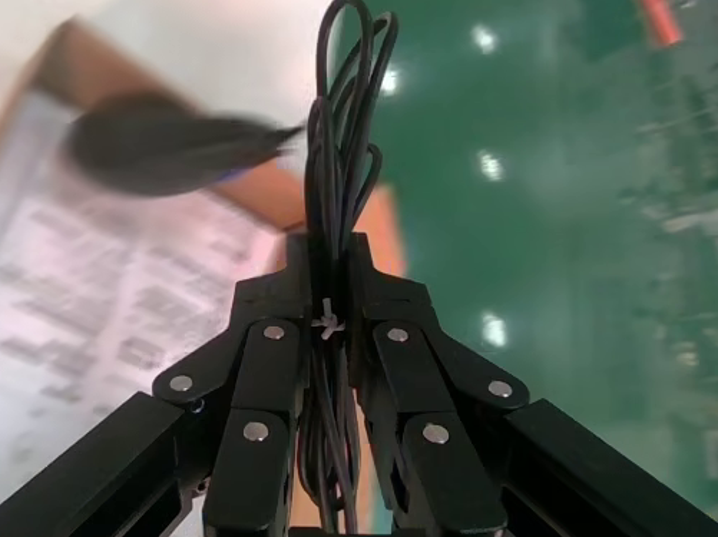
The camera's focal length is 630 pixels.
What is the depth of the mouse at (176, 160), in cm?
30.1
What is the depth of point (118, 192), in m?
0.315
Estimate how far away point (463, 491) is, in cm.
8.0
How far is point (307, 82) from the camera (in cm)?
43.6
